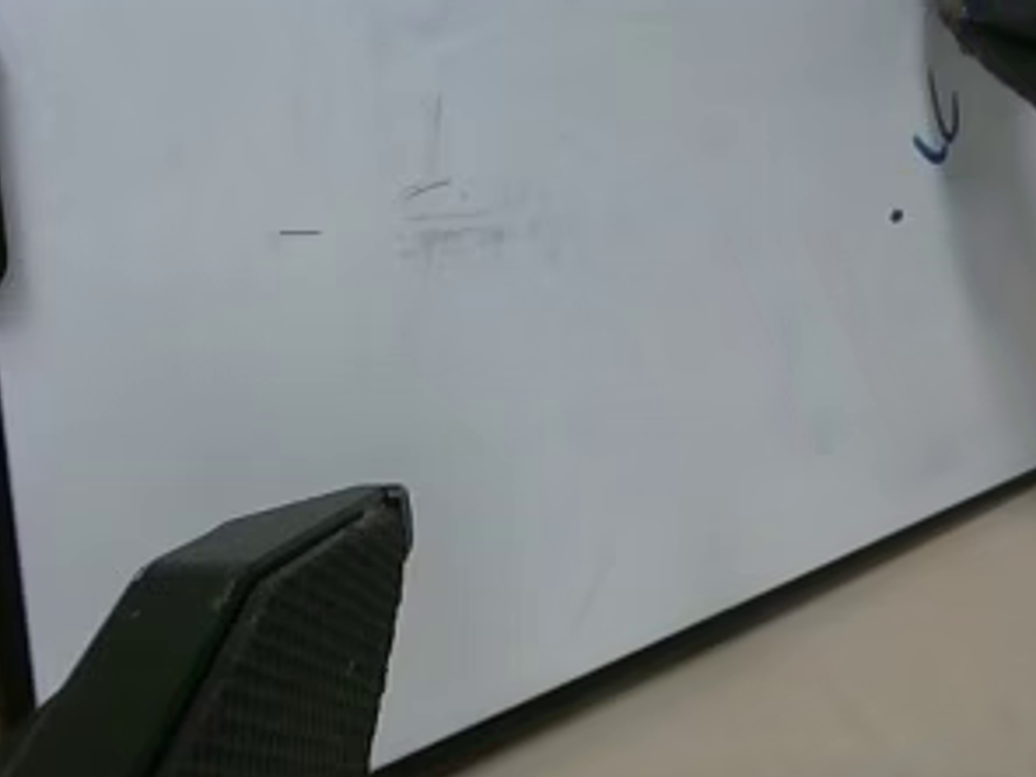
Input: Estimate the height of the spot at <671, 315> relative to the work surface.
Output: It's 0.066 meters up.
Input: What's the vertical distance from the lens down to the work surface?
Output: The camera is at 0.146 meters.
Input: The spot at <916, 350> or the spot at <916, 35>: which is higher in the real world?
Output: The spot at <916, 35> is higher.
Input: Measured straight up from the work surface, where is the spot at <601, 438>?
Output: Its height is 0.050 meters.
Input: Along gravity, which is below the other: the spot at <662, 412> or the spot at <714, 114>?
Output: The spot at <662, 412> is lower.
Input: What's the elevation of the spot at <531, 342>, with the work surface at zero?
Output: It's 0.068 meters up.
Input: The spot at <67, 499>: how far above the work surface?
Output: It's 0.064 meters up.
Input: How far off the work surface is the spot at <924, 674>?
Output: It's 0.000 meters up.
